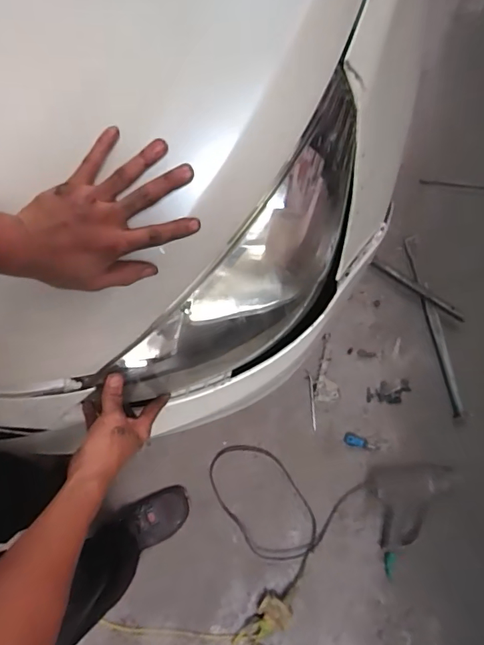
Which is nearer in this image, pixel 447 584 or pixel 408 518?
pixel 408 518

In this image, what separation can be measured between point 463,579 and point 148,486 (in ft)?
3.253

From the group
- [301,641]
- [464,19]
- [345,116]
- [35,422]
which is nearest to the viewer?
[345,116]

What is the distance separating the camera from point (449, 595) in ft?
4.392

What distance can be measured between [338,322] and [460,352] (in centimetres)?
36.5

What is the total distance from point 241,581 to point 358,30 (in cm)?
120.1

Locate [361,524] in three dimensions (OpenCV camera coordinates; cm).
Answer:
(31.1, 52.8, 116.6)

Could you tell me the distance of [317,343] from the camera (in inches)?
50.09

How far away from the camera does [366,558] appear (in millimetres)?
1145

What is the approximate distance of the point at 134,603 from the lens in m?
1.147

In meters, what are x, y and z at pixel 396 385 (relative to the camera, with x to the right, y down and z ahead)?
(0.435, 0.177, 1.256)

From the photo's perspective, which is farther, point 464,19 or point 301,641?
point 464,19

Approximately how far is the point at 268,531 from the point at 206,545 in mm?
169

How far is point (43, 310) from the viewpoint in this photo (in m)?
0.497

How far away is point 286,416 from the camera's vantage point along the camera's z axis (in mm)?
1241

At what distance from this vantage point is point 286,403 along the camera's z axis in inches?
49.20

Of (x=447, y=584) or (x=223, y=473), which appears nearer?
(x=223, y=473)

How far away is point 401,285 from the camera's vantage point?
1.314 meters

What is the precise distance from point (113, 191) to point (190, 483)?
0.965m

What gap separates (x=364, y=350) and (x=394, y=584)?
1.976 ft

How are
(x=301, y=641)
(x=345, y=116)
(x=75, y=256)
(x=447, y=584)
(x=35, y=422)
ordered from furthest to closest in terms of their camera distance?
(x=447, y=584), (x=301, y=641), (x=35, y=422), (x=345, y=116), (x=75, y=256)

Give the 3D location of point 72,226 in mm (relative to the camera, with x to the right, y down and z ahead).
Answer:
(-160, -91, 423)

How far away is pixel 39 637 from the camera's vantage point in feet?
1.061
